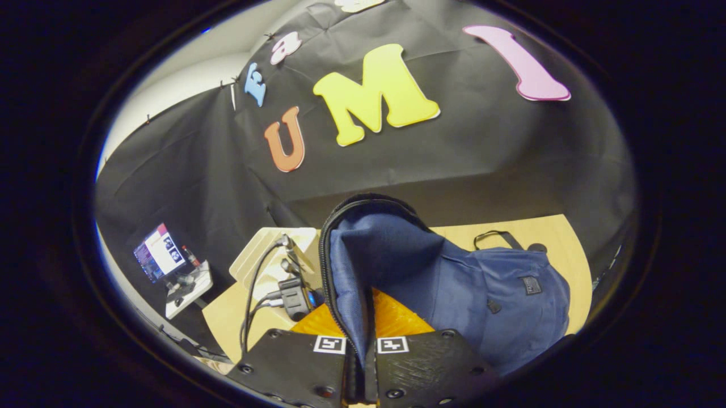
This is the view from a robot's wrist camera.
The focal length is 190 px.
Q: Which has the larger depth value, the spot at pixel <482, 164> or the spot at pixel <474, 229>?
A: I'd go with the spot at pixel <474, 229>.
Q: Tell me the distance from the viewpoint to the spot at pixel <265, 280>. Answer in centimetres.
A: I'd estimate 36.6 cm.
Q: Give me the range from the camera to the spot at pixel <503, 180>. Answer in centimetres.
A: Looks like 39.0 cm.
